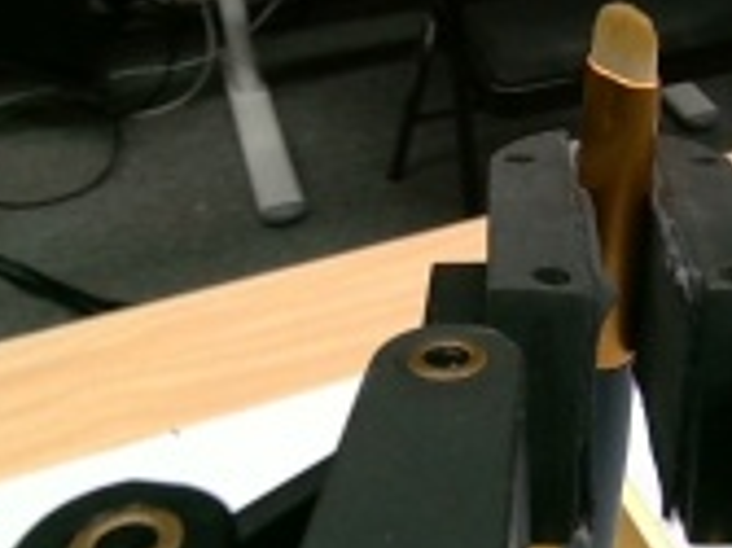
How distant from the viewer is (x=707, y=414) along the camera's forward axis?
0.261 ft

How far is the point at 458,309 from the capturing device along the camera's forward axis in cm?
9.3

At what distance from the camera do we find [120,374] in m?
0.469

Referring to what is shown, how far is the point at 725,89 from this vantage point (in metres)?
1.648

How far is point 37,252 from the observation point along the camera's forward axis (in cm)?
155.4

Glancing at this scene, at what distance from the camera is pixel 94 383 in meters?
0.466

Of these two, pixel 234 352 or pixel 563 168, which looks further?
pixel 234 352

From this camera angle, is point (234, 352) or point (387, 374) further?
point (234, 352)

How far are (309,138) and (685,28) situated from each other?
79.8 cm

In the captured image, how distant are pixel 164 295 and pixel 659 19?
80.4cm

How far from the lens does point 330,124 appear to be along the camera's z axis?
5.716ft

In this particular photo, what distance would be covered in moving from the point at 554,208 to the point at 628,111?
0.013 metres

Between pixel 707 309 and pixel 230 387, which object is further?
pixel 230 387

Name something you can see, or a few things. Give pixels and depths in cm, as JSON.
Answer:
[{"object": "brush", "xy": [615, 164], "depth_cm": 9.7}]

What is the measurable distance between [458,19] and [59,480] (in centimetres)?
82.2

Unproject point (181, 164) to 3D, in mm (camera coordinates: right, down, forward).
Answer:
(-302, -188, 1688)

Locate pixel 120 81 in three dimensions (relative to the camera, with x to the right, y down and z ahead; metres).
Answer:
(-0.454, -0.370, 1.901)

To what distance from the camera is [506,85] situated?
1.045 metres
